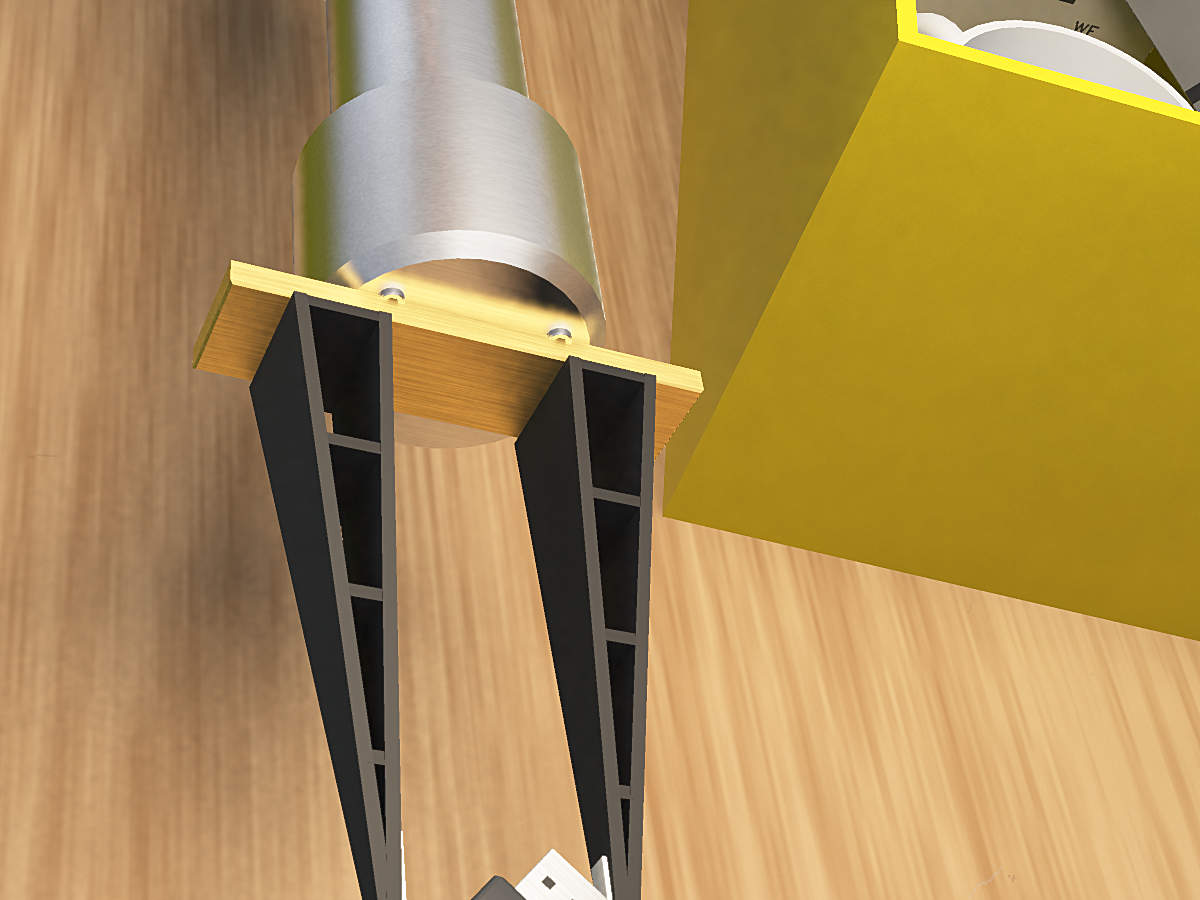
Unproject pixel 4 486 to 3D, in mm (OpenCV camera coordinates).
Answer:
(-149, 9, 492)

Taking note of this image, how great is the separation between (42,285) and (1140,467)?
0.983 ft

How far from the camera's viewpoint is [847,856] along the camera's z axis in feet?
1.615

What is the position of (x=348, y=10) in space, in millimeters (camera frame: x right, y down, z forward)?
(-54, -95, 425)

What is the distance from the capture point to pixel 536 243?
0.363 meters

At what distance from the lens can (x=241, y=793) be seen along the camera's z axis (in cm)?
45.6

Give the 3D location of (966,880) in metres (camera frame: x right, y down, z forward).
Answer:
(0.093, 0.109, 0.498)

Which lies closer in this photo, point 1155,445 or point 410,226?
point 410,226

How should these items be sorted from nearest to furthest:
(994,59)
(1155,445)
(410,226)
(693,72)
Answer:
(410,226) → (994,59) → (1155,445) → (693,72)

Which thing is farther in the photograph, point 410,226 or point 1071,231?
point 1071,231

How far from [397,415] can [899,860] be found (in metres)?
0.192

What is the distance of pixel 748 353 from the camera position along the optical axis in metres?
0.497

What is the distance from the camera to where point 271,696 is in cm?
47.5

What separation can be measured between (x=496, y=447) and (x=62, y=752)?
0.151 metres

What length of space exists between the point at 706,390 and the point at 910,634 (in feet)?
0.294

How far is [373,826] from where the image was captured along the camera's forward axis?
11.70 inches

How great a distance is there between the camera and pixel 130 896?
43.3 centimetres

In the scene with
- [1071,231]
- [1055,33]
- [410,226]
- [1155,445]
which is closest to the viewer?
[410,226]

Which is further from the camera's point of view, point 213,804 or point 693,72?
point 693,72

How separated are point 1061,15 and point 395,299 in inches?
15.12

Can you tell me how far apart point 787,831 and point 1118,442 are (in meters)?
0.133

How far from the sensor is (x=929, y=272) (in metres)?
0.473

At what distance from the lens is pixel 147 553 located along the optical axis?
0.491 metres
